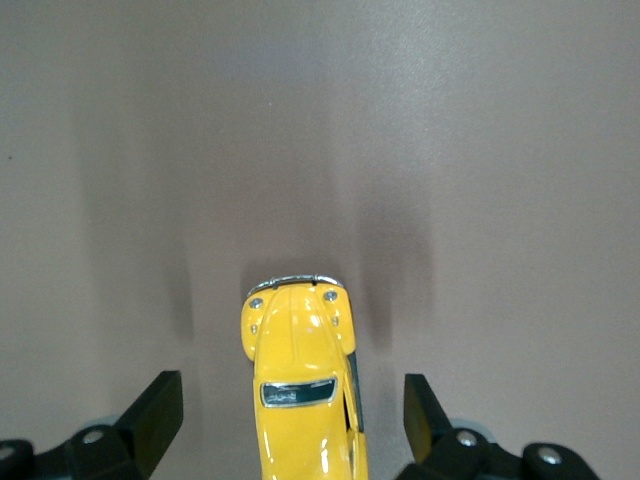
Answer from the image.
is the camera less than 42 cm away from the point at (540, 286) yes
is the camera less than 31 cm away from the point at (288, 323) yes
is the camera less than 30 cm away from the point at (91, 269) yes
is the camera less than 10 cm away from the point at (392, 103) no
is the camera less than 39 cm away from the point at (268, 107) yes
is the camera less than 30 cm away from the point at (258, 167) yes
